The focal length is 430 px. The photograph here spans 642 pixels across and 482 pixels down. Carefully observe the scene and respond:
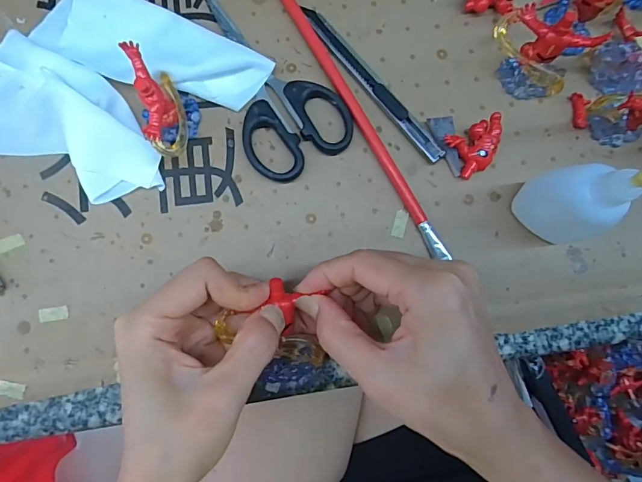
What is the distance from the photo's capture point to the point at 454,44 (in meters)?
0.290

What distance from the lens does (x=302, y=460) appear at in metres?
0.337

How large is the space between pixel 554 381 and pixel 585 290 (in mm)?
270

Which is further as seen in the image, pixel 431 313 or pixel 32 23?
pixel 32 23

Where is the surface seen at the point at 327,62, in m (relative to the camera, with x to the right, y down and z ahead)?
(0.004, -0.115, 0.279)

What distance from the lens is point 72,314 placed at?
0.250m

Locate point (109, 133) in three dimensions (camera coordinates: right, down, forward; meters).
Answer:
(-0.122, -0.062, 0.249)

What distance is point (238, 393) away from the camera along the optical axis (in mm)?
193

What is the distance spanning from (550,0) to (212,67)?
231mm

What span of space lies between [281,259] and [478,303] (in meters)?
0.118

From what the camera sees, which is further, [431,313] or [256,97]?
[256,97]

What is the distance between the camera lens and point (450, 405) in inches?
7.16

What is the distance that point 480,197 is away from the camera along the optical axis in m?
0.274

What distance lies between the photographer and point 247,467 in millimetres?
328

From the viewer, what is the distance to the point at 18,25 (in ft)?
0.885

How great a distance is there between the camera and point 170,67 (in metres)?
0.259

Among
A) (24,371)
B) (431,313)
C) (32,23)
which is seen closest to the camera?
(431,313)

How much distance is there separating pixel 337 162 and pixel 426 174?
0.057m

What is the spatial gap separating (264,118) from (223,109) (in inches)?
1.17

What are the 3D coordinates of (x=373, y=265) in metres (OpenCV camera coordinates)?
(0.024, 0.011, 0.201)

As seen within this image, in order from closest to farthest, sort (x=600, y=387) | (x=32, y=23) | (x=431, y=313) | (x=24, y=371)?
(x=431, y=313)
(x=24, y=371)
(x=32, y=23)
(x=600, y=387)

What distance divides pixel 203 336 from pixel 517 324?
18.9 centimetres

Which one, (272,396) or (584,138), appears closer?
(272,396)
